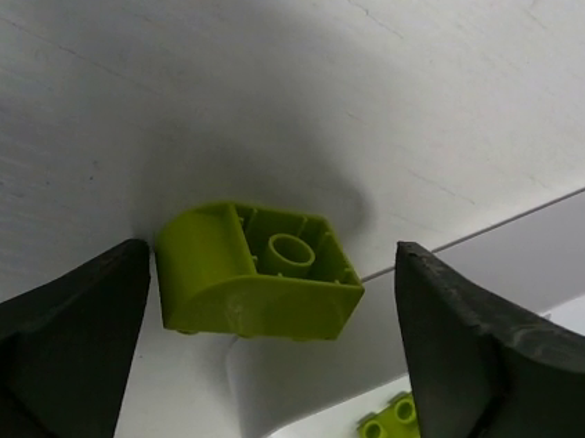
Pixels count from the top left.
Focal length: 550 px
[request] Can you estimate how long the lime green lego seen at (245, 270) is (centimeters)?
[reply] 5
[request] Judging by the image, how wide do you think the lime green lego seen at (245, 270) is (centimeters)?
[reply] 3
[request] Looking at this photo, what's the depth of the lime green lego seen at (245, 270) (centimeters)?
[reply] 13
